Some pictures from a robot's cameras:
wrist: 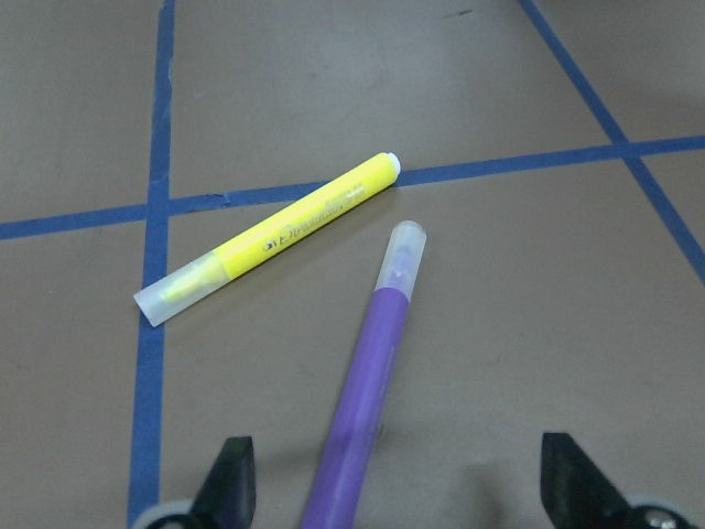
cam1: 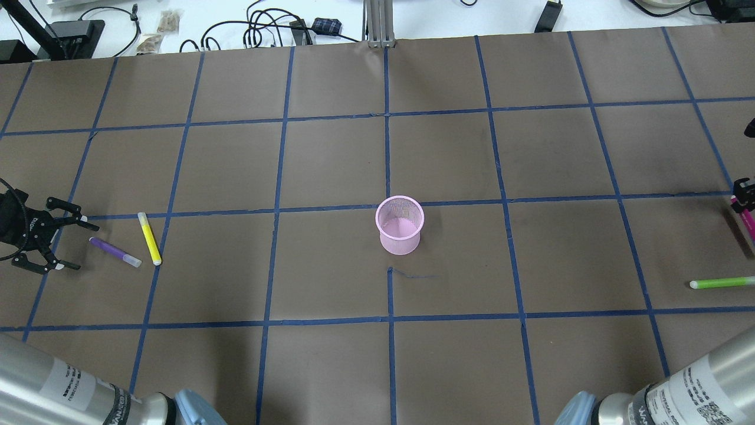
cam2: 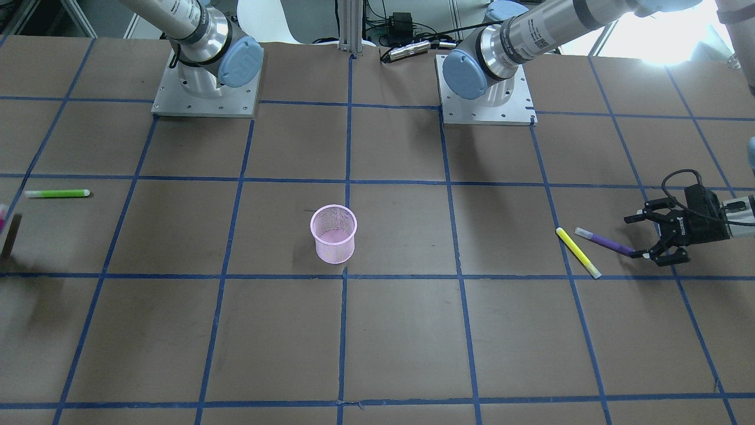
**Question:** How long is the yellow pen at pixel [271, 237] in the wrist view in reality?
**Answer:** 12.9 cm.

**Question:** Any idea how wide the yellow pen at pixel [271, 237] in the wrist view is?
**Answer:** 1.5 cm.

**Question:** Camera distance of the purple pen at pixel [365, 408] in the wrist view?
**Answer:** 17.9 cm.

